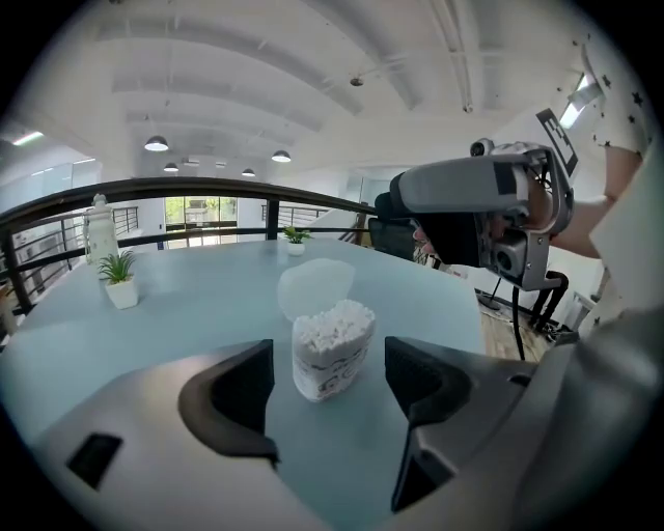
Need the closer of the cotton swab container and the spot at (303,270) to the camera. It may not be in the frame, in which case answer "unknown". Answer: the cotton swab container
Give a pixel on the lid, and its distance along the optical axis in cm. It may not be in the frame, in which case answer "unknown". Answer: (316,283), 12.9 cm
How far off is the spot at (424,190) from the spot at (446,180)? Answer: 1.4 cm
